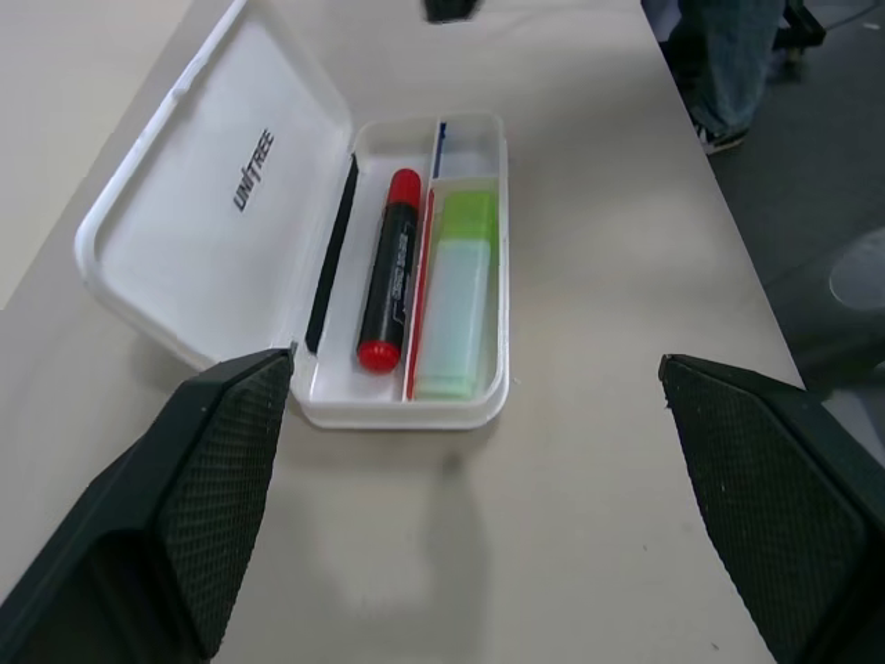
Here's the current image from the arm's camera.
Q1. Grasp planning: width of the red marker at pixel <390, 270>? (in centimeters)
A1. 1.6cm.

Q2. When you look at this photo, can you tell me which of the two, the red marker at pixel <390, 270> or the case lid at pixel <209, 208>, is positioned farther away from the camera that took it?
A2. The red marker.

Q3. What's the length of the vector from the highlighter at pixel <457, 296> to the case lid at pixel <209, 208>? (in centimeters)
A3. 9.6cm.

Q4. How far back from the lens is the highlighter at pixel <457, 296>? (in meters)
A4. 0.220m.

